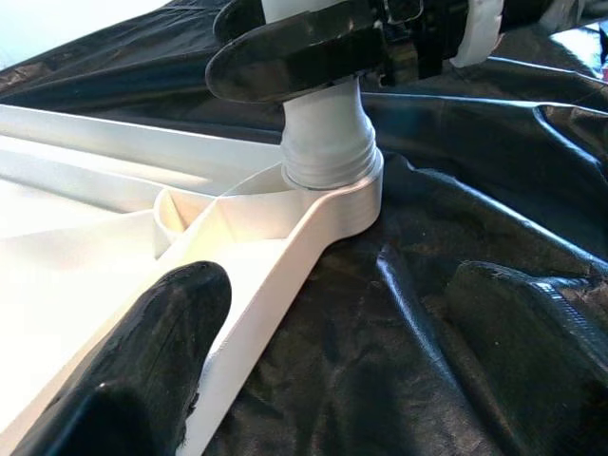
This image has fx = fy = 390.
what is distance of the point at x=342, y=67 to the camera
135 millimeters
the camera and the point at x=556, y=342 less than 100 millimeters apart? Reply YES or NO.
YES
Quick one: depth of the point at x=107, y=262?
208 millimeters
